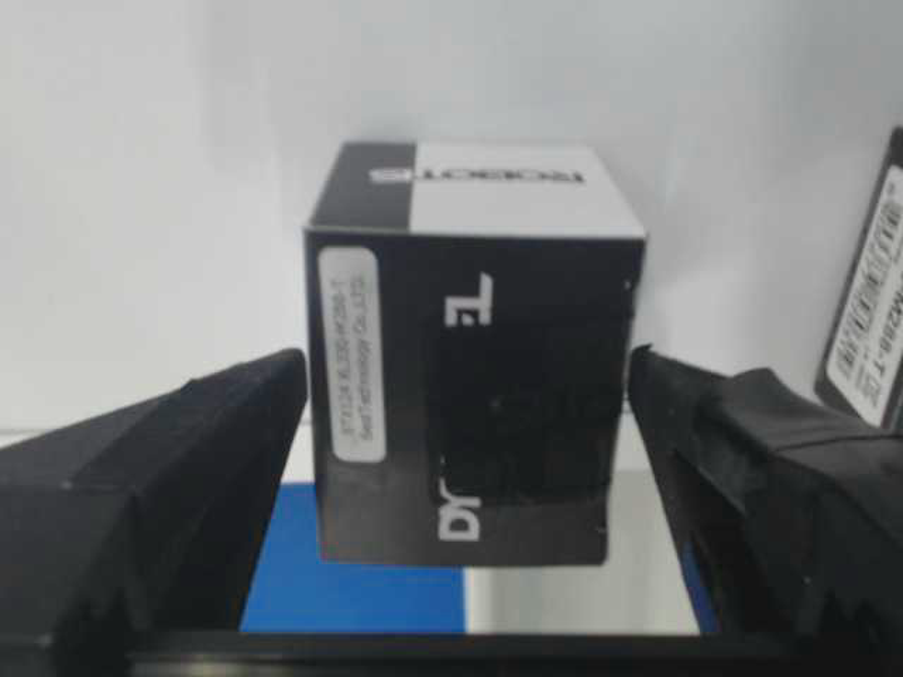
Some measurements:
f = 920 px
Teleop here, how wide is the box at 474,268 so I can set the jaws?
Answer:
4.7 cm.
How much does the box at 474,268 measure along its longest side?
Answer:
7.4 cm.
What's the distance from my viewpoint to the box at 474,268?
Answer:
13.1 cm.
